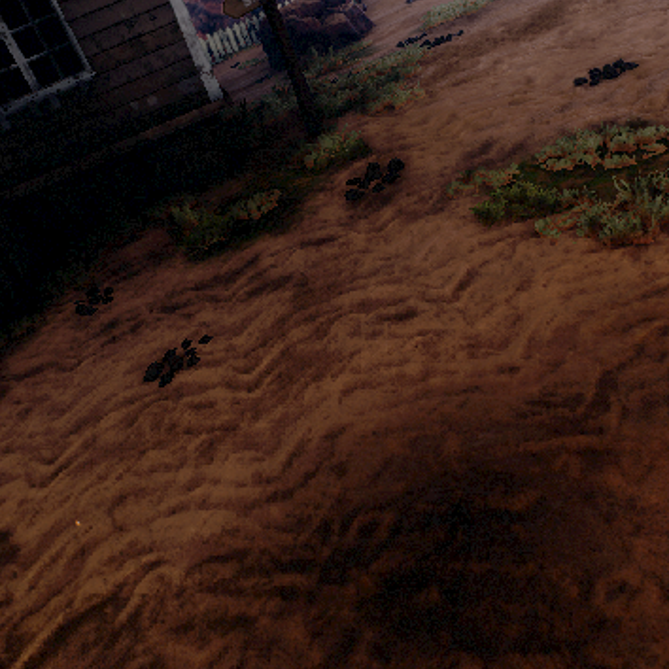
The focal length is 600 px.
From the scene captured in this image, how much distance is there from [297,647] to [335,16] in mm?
15059

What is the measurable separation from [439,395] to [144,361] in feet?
8.12

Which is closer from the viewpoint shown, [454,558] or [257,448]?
[454,558]

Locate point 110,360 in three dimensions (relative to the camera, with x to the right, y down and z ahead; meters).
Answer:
(-1.81, 0.18, 4.85)

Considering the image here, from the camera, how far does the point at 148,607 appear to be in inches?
109

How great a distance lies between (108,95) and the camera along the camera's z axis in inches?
283

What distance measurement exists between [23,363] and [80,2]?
14.2 ft

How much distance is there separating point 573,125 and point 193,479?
4.79 meters

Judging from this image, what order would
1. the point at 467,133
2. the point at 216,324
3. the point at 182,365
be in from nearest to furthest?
the point at 182,365 → the point at 216,324 → the point at 467,133

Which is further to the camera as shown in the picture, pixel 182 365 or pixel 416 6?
pixel 416 6

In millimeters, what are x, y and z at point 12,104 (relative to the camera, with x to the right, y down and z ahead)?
(-3873, -2779, 6919)

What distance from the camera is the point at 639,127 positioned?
16.4 feet

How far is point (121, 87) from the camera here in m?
7.19

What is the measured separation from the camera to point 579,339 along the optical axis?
3.29 m

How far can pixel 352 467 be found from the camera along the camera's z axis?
301 cm

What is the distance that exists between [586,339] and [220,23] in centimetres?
2286

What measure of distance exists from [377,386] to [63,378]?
2.81 m

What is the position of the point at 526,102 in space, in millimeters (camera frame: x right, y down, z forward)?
(2133, -2611, 6612)

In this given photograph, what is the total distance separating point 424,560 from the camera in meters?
2.50

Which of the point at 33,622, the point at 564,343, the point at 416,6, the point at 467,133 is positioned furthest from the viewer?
the point at 416,6

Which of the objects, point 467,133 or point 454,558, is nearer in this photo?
point 454,558

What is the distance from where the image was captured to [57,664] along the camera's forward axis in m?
2.70

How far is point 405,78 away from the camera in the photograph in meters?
9.12
